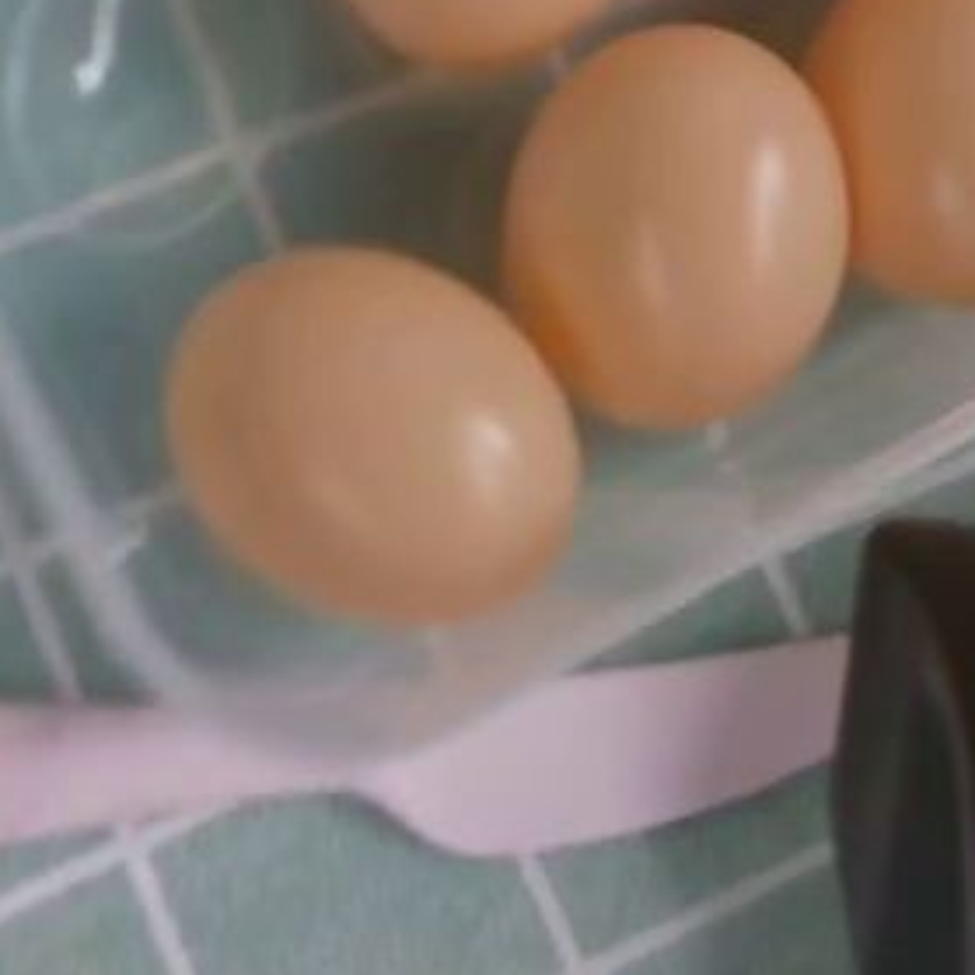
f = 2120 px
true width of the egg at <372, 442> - 4.9 cm.
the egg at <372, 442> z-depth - 24.2 cm.
